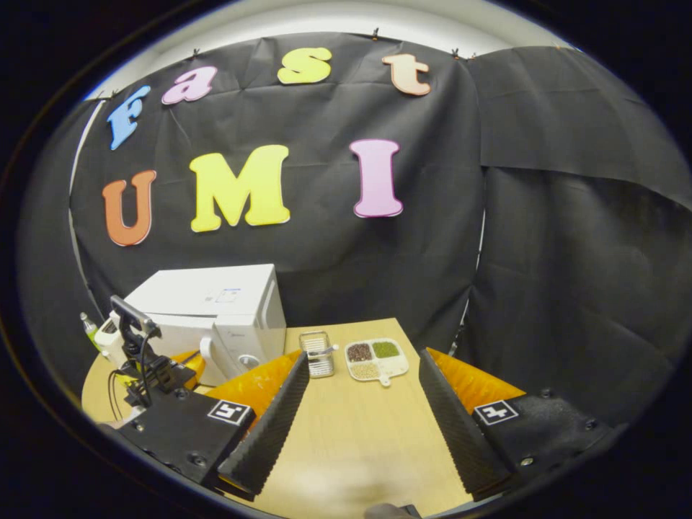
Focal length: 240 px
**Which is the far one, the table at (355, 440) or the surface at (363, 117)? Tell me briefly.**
Probably the surface at (363, 117).

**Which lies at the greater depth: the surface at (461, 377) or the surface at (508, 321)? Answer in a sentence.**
The surface at (508, 321), it's more distant.

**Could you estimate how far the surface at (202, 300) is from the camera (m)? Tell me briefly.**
Estimated at 0.443 m.

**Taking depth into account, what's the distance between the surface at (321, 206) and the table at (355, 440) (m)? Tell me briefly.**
0.754 m

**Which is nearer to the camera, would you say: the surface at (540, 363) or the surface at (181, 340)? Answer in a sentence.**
The closer one is the surface at (181, 340).

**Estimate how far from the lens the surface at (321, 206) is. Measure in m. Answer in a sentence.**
It's about 0.751 m away.

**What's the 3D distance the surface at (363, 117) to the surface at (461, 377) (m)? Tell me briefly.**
Estimated: 0.868 m.

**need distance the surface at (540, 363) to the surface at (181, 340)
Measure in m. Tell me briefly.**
Roughly 1.046 m in a straight line.

